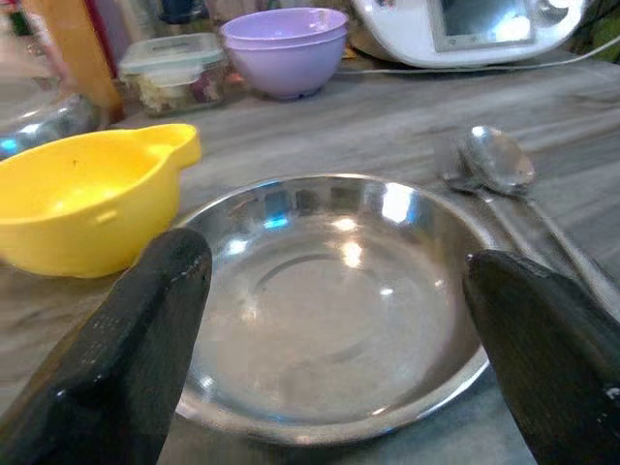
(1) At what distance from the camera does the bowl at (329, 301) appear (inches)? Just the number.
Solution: 7.8
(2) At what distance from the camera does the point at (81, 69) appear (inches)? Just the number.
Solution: 15.3
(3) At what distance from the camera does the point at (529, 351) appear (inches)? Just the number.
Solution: 2.9
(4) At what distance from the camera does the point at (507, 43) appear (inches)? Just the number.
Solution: 18.1
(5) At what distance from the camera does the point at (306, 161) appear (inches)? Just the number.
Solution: 12.8
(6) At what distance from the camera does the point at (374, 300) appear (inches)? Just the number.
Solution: 7.7
